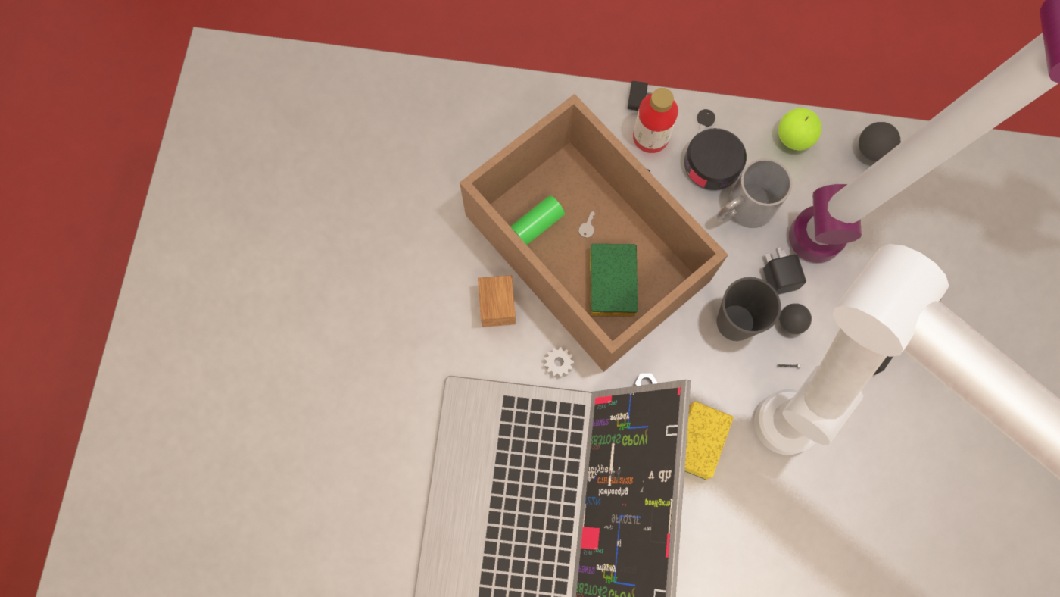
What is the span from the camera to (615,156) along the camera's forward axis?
120.4 cm

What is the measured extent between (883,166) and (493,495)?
2.065ft

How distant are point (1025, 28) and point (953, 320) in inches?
76.53

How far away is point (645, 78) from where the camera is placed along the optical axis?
2.240 metres

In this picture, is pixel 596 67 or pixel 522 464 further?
pixel 596 67

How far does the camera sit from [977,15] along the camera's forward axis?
229.0cm

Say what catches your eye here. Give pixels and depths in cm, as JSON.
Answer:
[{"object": "cylinder", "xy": [538, 220], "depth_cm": 124.5}, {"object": "key", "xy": [587, 227], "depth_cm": 127.5}]

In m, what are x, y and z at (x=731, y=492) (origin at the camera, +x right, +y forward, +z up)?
(0.266, 1.182, -0.256)

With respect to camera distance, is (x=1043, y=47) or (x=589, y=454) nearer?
(x=1043, y=47)

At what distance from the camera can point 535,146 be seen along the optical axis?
1.229 m

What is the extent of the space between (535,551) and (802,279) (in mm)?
510

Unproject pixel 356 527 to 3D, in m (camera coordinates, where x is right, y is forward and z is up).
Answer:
(-0.226, 1.168, -0.299)

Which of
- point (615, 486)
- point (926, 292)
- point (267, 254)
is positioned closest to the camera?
point (926, 292)

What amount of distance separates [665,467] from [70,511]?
2.544ft

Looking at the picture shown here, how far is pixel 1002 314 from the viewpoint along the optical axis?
124.8cm

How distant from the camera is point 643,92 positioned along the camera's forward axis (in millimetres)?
1324

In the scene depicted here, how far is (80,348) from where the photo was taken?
204.9 centimetres

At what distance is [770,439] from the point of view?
116.7 cm
